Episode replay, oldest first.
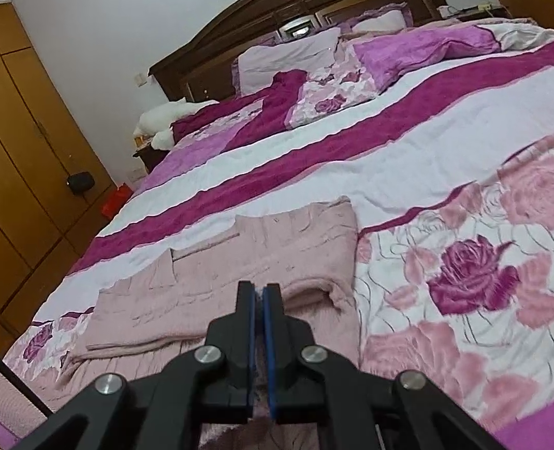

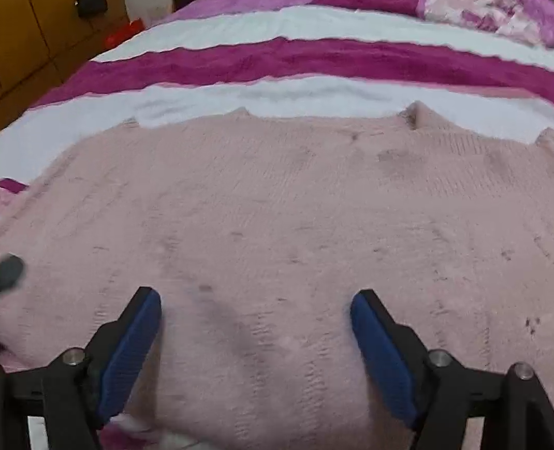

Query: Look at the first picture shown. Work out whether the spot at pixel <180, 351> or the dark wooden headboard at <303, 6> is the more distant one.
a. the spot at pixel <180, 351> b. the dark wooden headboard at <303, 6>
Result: b
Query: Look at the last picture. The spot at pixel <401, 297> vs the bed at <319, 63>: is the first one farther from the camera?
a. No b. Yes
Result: a
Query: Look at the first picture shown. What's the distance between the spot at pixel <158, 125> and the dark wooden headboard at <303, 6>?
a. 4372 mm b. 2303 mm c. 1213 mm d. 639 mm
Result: c
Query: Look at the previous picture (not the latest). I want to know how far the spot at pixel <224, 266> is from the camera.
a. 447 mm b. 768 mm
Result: a
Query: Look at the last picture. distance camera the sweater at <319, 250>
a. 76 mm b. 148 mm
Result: b
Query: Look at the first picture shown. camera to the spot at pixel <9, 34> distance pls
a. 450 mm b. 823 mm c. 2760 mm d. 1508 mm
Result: d
